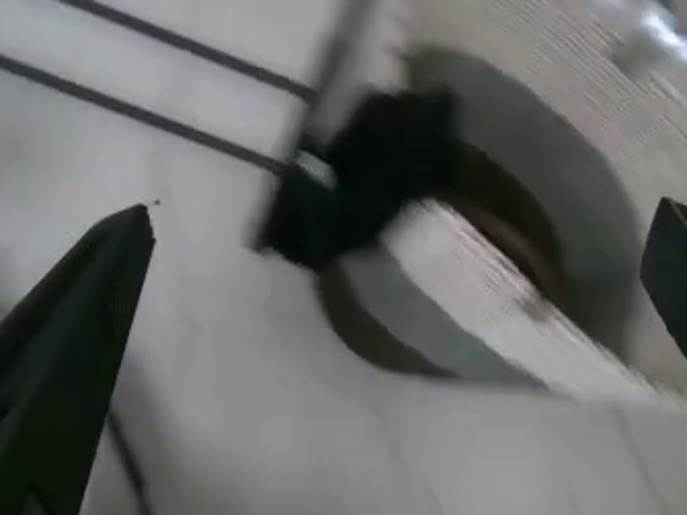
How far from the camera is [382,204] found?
0.582 metres

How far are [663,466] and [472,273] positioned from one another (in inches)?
28.09

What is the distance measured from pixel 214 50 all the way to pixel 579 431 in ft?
2.803

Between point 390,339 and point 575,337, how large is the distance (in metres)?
0.326

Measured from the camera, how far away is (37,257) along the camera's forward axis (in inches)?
36.16

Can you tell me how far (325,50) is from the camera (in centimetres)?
112.3

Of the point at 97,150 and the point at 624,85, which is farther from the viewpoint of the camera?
the point at 97,150

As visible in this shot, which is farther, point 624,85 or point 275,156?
point 275,156

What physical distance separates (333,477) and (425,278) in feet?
1.353

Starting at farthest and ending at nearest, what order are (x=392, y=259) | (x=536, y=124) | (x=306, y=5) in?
(x=306, y=5) → (x=536, y=124) → (x=392, y=259)

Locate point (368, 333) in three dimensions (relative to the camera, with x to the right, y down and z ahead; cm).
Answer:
(3.4, 10.3, 91.1)

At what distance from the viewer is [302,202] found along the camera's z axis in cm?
60.6

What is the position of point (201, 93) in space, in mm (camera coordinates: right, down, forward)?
(-224, -260, 1047)

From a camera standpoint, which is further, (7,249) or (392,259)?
(7,249)

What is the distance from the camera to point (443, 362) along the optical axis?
853 mm

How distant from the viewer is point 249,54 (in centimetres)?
109.0

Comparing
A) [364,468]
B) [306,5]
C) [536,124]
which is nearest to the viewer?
[536,124]

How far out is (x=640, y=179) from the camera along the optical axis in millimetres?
799

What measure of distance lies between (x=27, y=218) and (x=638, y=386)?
0.800 m

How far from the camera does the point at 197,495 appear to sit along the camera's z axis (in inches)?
35.65

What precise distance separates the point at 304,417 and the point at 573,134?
53.5 centimetres

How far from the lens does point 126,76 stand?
1020 mm

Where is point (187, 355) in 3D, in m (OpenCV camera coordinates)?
(-0.220, 0.139, 0.945)
